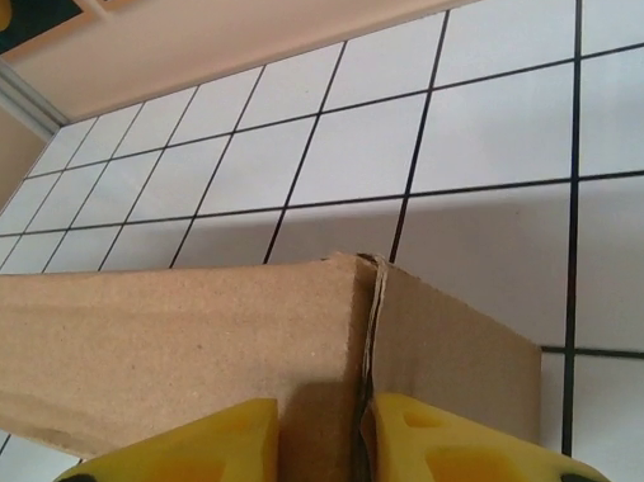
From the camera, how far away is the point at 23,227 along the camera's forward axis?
610mm

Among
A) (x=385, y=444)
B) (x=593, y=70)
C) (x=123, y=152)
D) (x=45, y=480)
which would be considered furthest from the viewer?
(x=123, y=152)

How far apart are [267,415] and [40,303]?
0.107 m

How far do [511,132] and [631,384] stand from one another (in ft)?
0.549

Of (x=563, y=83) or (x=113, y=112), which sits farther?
(x=113, y=112)

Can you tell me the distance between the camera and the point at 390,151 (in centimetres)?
36.1

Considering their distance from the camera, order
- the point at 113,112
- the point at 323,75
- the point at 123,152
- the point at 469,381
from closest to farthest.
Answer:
1. the point at 469,381
2. the point at 323,75
3. the point at 123,152
4. the point at 113,112

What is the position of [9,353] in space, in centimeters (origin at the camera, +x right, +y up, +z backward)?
(-9.9, -3.5, -15.6)

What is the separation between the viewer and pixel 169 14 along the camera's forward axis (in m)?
0.558

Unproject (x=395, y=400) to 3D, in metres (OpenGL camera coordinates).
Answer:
(0.013, -0.028, -0.087)

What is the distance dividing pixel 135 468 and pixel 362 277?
0.165 feet

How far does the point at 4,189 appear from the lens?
0.728 meters

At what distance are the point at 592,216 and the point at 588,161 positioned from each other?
37 mm

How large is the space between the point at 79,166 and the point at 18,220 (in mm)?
104

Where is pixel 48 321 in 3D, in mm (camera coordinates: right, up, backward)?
(-82, -24, -148)

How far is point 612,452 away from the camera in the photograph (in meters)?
0.200

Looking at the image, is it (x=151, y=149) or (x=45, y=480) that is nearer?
(x=45, y=480)

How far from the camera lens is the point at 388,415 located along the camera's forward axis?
81 millimetres

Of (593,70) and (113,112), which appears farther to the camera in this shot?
(113,112)

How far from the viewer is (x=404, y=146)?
0.356 m

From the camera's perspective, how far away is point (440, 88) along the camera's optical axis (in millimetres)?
373

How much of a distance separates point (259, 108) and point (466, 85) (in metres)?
0.207

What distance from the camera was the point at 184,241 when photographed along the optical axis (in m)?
0.424
